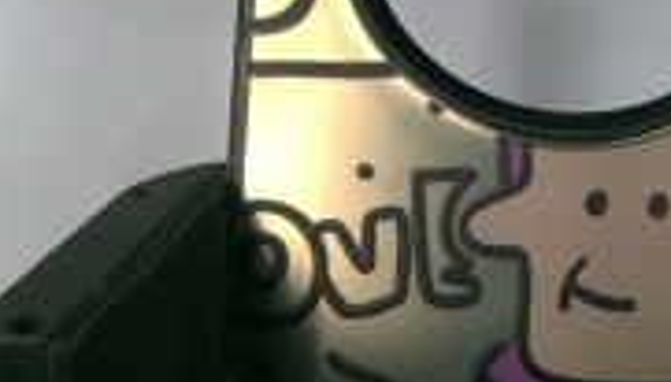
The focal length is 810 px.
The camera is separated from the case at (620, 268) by 76 millimeters.
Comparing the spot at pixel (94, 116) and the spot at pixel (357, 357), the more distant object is the spot at pixel (94, 116).
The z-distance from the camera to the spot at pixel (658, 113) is 76 millimeters.
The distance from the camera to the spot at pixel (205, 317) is 81 millimeters.
